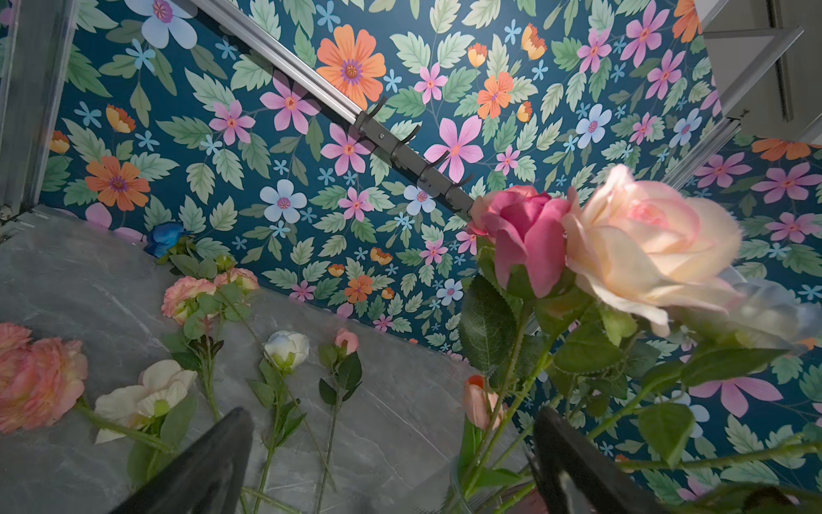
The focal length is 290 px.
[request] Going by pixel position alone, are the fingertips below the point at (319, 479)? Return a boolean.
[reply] false
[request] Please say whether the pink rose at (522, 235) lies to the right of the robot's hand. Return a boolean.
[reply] true
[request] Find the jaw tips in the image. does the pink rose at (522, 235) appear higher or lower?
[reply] higher
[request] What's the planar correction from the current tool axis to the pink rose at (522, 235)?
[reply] right: 2.7 inches and up: 1.1 inches
